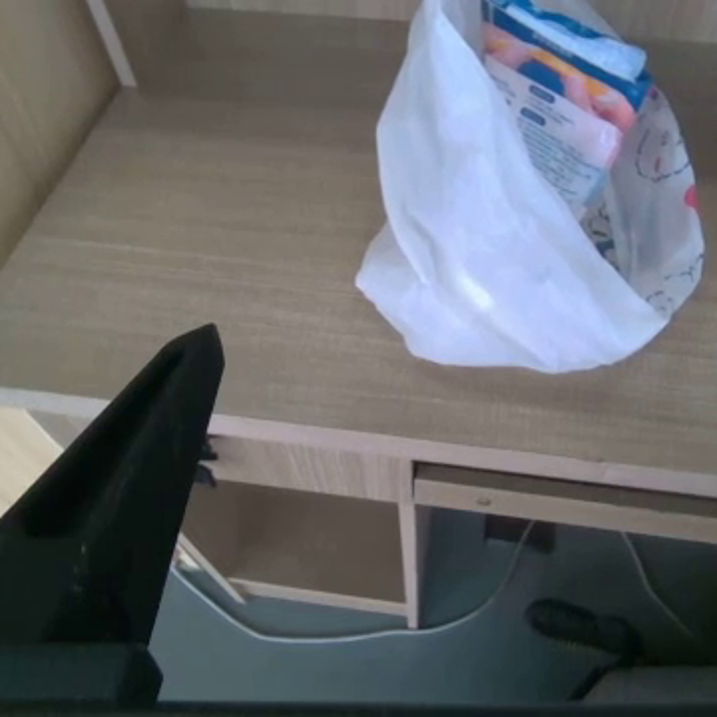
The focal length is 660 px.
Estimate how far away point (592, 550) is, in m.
1.044
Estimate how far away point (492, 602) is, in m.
1.004
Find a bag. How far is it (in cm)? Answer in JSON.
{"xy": [490, 279], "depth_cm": 37.8}
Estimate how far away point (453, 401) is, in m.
0.408
